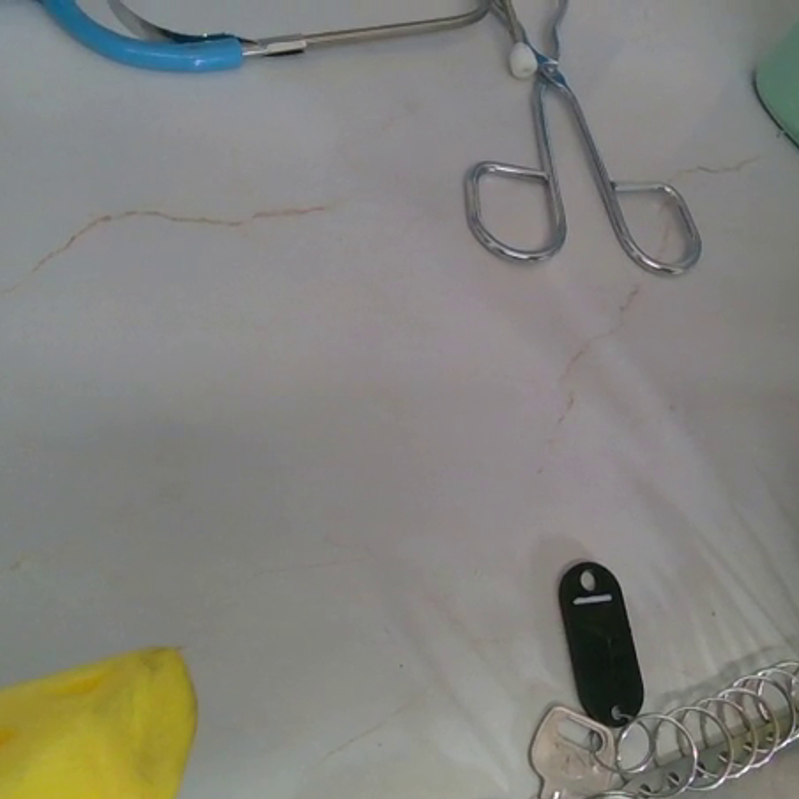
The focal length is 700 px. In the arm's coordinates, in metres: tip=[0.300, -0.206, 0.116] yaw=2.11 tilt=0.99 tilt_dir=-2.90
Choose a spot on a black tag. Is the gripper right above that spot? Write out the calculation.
Black tag: at (601, 631)
Spot straight below the gripper: (346, 729)
Offset right in the picture ≈ 0.074 m
Offset up in the picture ≈ 0.029 m
Picture right, in the arm's axes = (cos(yaw), sin(yaw)) = (cos(2.11), sin(2.11)) = (-0.513, 0.858)
Picture up, in the arm's axes = (-sin(yaw), cos(yaw)) = (-0.858, -0.513)
Move = offset right * picture right + offset up * picture up = 0.074 * (-0.513, 0.858) + 0.029 * (-0.858, -0.513) = (-0.063, 0.049) m
Goal = tip + move = (0.300, -0.206) + (-0.063, 0.049) = (0.237, -0.157) m
Length of the move = sqrt((-0.063)^2 + 0.049^2) = 0.080 m
Lined up (within 0.02 m)? 0.080 >= 0.02, so no
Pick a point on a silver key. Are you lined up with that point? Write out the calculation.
Silver key: at (570, 752)
Spot straight below the gripper: (346, 729)
Offset right in the picture ≈ 0.064 m
Offset up in the picture ≈ -0.004 m
Picture right, in the arm's axes = (cos(yaw), sin(yaw)) = (cos(2.11), sin(2.11)) = (-0.513, 0.858)
Picture up, in the arm's axes = (-sin(yaw), cos(yaw)) = (-0.858, -0.513)
Move = offset right * picture right + offset up * picture up = 0.064 * (-0.513, 0.858) + (-0.004) * (-0.858, -0.513) = (-0.029, 0.057) m
Goal = tip + move = (0.300, -0.206) + (-0.029, 0.057) = (0.271, -0.149) m
Length of the move = sqrt((-0.029)^2 + 0.057^2) = 0.064 m
Lined up (within 0.02 m)? 0.064 >= 0.02, so no
